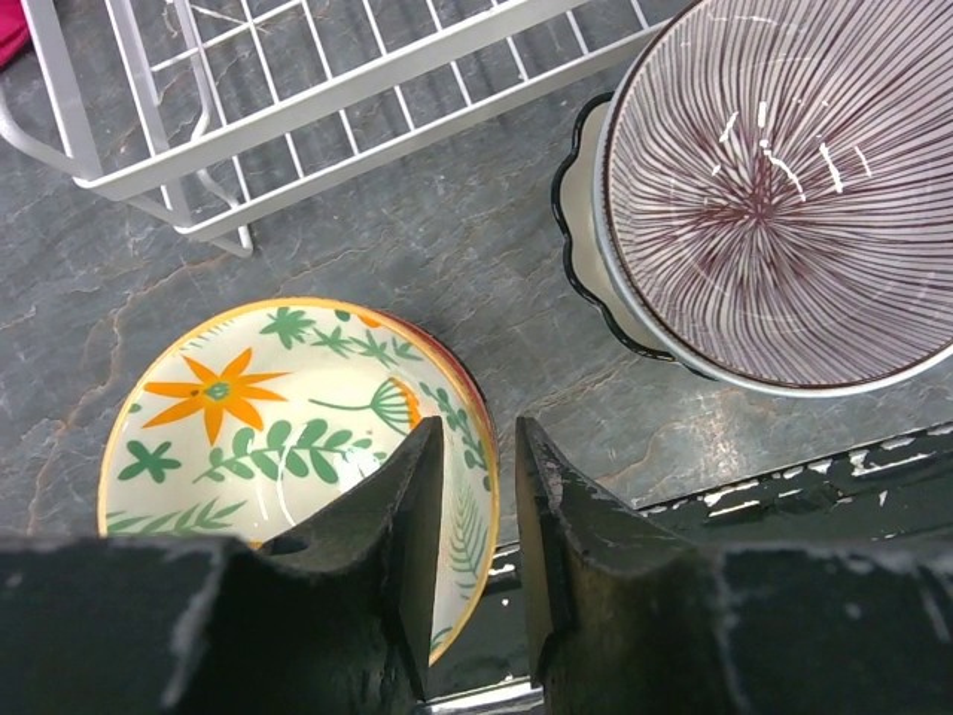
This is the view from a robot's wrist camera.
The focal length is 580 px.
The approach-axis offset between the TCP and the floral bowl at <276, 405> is 1.4 in.
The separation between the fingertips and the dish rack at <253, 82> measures 10.2 in.
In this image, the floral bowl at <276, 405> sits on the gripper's left.
